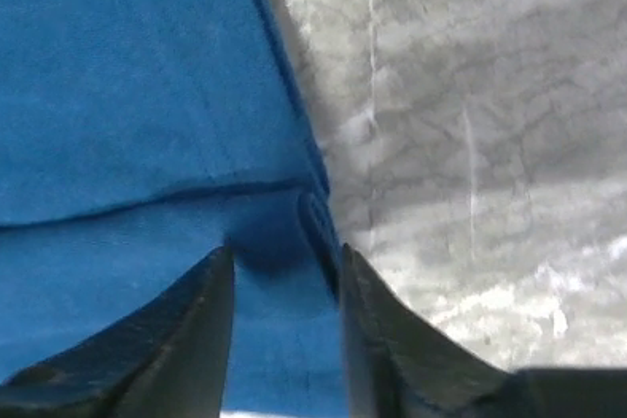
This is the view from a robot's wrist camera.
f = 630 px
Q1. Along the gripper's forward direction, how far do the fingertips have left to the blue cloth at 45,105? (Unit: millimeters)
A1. approx. 31 mm

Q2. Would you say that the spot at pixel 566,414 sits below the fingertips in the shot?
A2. yes

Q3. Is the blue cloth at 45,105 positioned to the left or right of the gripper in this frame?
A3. left

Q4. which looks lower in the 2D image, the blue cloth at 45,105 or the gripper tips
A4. the gripper tips

